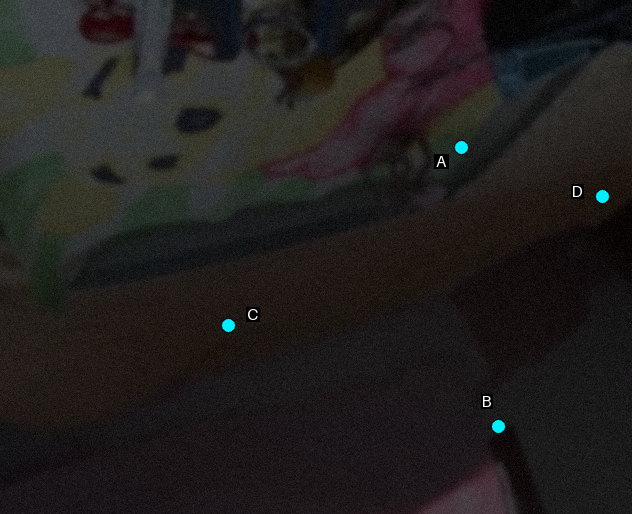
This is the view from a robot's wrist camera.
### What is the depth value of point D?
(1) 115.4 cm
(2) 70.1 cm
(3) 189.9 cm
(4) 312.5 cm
(1) 115.4 cm

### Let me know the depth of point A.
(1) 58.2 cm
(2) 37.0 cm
(2) 37.0 cm

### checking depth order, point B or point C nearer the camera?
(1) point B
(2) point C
(2) point C

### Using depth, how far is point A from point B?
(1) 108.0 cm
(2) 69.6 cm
(1) 108.0 cm

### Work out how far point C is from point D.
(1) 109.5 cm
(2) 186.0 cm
(1) 109.5 cm

